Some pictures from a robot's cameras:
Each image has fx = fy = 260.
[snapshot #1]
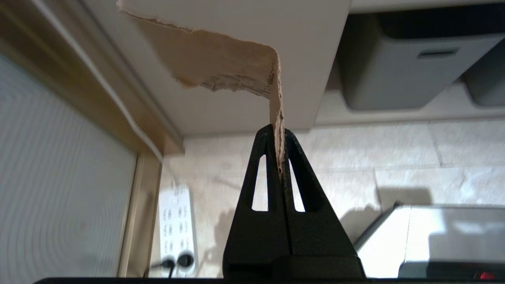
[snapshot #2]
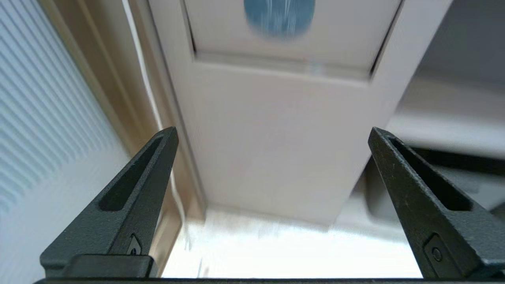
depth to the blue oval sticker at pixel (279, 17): 37.3 cm
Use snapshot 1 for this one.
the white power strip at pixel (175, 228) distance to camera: 70.6 cm
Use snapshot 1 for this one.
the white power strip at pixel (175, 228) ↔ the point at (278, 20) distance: 57.5 cm
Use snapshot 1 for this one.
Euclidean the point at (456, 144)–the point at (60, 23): 98.8 cm
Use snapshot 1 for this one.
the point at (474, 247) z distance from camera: 44.4 cm
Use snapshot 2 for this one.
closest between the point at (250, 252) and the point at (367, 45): The point at (367, 45)
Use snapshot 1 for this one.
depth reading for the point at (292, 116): 72.7 cm
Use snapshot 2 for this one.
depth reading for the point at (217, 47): 43.3 cm
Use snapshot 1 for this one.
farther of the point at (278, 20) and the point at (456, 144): The point at (456, 144)
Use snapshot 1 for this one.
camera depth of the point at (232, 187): 77.3 cm
